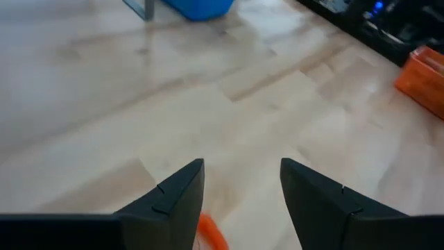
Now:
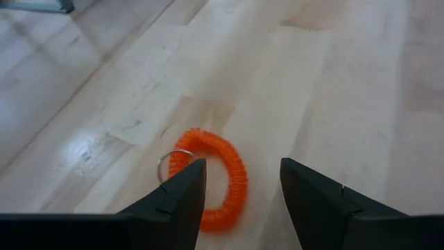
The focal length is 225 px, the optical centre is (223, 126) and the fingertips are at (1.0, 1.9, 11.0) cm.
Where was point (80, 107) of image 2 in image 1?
[126, 122]
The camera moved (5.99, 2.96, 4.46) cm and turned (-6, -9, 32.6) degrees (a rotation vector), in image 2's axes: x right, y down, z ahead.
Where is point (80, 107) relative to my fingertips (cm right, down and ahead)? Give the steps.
Same point in image 1: (126, 122)
Lens distortion: small
Corrected for the turn = (126, 122) rotated by (6, 9, -32.6) degrees = (170, 141)
Parallax in x = 170 − 80 = 90 px
Pixels from centre = 170 − 223 = -53 px
Depth = (focal length × move right − pixels from centre × move ahead) ÷ parallax = (225 × 5.99 − (-53) × 4.46) ÷ 90 = (1347.75 − (-236.38)) ÷ 90 = 1584.13 ÷ 90 = 17.6 cm
Right of the camera = (x − centre x) × depth ÷ focal length = (80 − 223) × 17.6 ÷ 225 = -11.2 cm
Down from the camera = (y − centre y) × depth ÷ focal length = (107 − 126) × 17.6 ÷ 225 = -1.5 cm
Offset = (right, down, depth) − fingertips = (-11.2, -1.5, 17.6) − (1.0, 1.9, 11.0) = (-12.2, -3.4, 6.6) cm
If I closed now, would that point be between the fingertips? no
